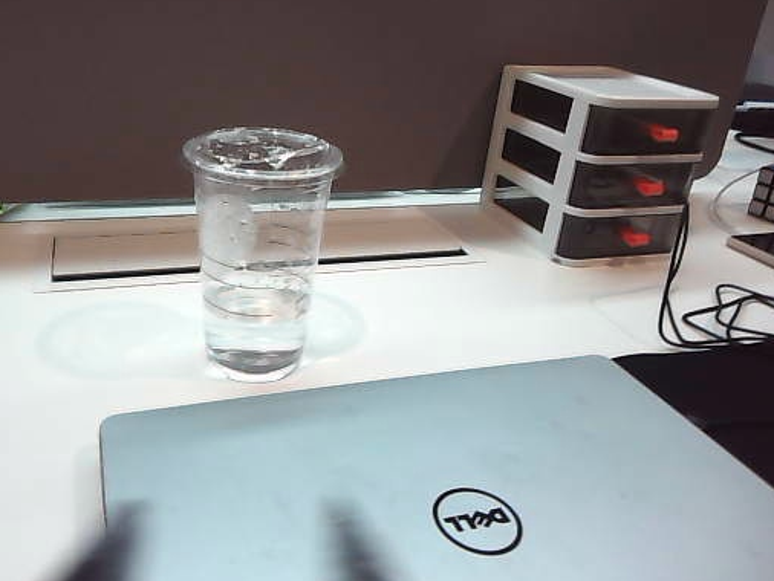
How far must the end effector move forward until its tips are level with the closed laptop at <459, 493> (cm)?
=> Roughly 17.1 cm
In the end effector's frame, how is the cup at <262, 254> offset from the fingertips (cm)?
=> Left 1.7 cm, then down 11.8 cm, then forward 28.4 cm
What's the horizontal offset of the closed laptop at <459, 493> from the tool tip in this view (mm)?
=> Right 82 mm
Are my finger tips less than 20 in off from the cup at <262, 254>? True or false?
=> True
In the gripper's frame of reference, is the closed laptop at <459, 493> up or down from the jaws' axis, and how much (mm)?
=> Down 185 mm
